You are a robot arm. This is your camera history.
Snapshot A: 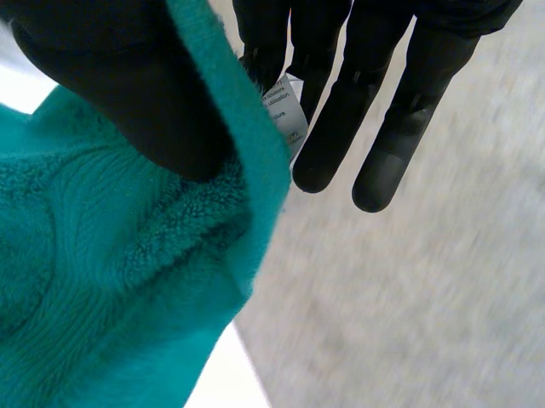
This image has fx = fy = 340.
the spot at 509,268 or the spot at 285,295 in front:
The spot at 509,268.
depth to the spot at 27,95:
457 mm.
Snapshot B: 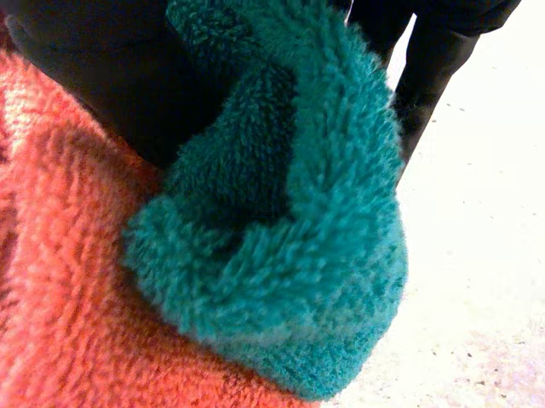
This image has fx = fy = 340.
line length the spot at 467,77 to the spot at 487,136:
113 mm.
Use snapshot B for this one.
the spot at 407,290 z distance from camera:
513 mm.
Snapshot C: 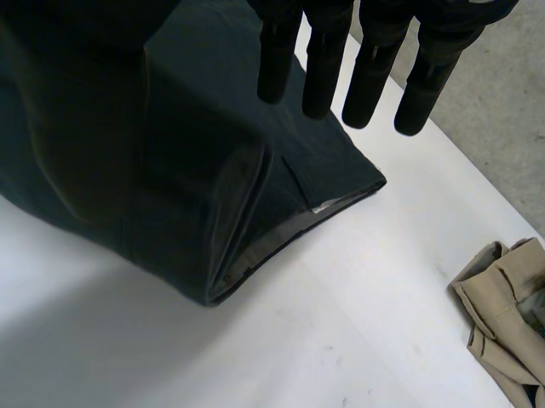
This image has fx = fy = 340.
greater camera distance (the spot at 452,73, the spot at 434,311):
The spot at 452,73.
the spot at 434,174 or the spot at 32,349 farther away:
The spot at 434,174.
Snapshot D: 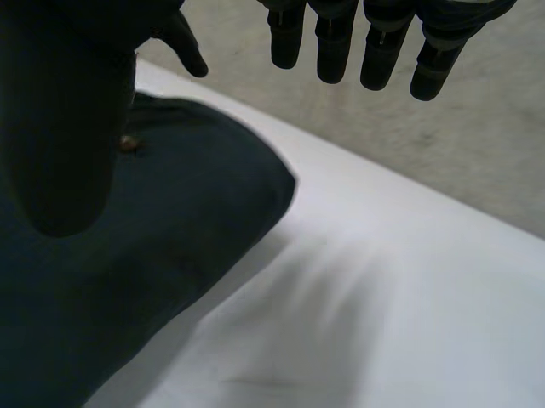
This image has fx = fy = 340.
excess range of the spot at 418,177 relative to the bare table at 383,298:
324 mm.
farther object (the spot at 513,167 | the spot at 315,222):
The spot at 513,167.
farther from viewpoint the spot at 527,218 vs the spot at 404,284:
The spot at 527,218.
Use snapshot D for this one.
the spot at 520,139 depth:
500 mm.
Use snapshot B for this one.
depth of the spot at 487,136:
557 mm.
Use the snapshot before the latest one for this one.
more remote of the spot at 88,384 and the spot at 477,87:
The spot at 477,87.
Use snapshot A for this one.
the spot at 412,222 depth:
557 mm.
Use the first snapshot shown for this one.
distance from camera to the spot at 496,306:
504 mm.
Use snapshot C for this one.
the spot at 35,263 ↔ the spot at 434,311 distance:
322 mm.
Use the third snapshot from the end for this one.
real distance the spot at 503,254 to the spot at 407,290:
162 mm.
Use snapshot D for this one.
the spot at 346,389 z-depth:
188 mm.
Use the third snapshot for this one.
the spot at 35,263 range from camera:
169 mm.
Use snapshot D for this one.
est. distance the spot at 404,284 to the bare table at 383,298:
35 mm.
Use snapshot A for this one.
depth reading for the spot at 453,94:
562 mm.
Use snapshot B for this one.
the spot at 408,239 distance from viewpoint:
528 mm.
